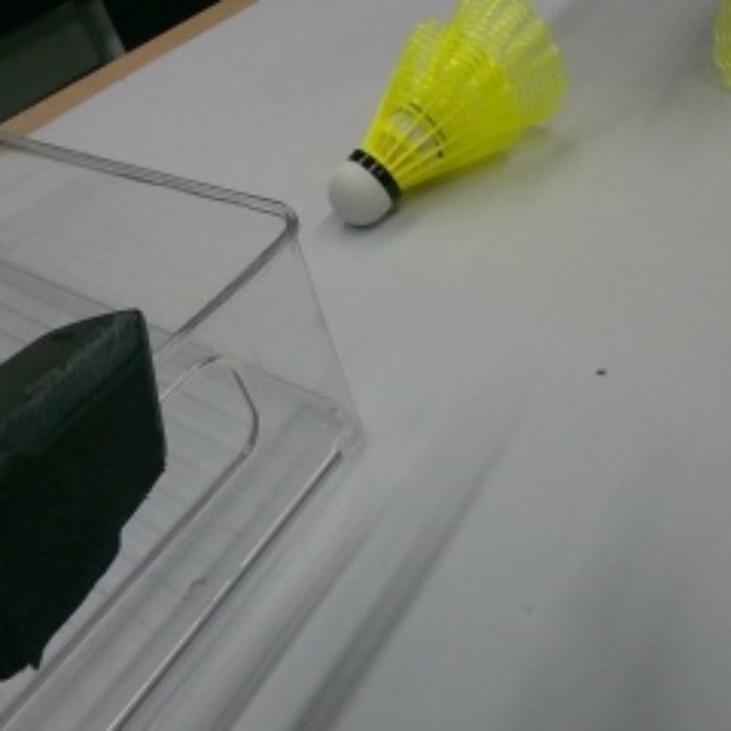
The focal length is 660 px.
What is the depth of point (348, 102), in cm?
37.3
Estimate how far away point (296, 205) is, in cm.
30.2
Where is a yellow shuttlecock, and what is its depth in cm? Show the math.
Location: (476, 83)
Edges: (404, 52), (467, 164)
Apparent span = sqrt((467 - 404)^2 + (164 - 52)^2) = 129 px
True span ≈ 5.2 cm
Depth = focal length * true span / apparent span = 660 * 5.2 / 129 = 26.6 cm
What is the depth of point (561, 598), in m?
0.155
